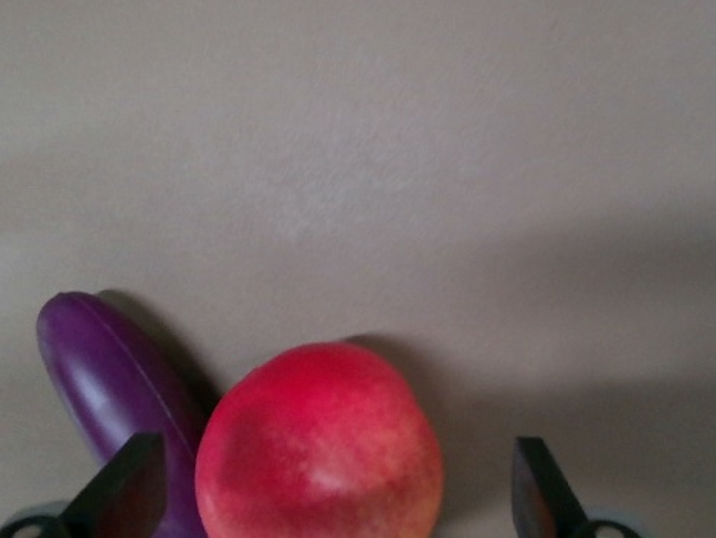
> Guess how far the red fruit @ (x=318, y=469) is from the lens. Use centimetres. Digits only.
16.3
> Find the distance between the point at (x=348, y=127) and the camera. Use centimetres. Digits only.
21.7
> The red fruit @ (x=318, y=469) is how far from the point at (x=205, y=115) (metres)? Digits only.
0.143
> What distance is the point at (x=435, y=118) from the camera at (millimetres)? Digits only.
207
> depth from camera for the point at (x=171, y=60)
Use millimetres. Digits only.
235
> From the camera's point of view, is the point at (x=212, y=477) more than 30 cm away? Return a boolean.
false
